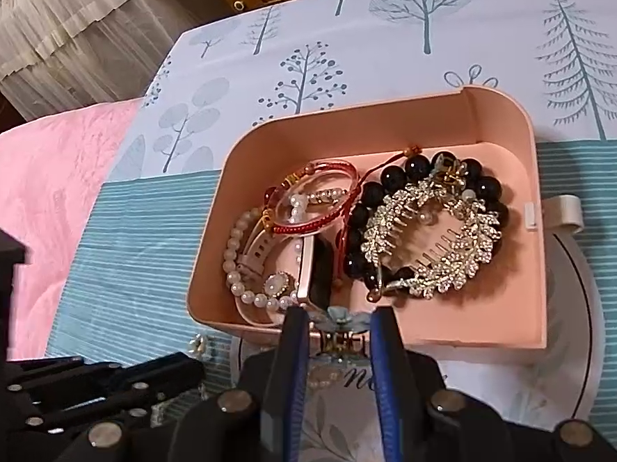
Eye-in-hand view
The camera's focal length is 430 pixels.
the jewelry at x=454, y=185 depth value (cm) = 22.2
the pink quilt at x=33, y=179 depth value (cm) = 75.8
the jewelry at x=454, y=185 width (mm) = 86
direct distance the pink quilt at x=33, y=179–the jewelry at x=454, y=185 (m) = 0.908
